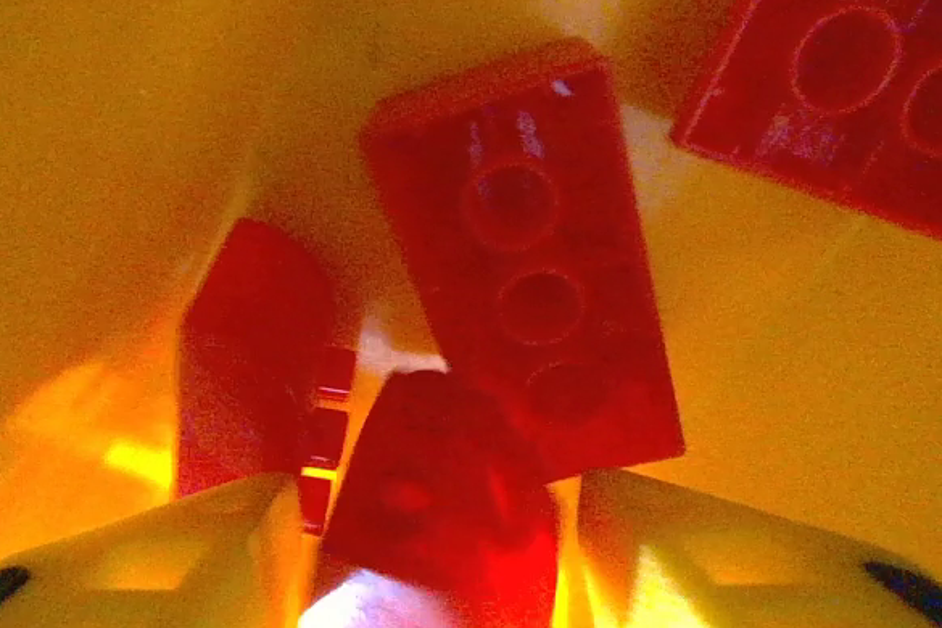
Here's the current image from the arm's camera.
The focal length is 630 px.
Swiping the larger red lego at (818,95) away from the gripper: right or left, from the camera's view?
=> right
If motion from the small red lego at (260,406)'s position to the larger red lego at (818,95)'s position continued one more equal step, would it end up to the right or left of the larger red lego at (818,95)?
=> right
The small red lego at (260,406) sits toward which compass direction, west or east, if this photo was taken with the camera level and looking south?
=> east
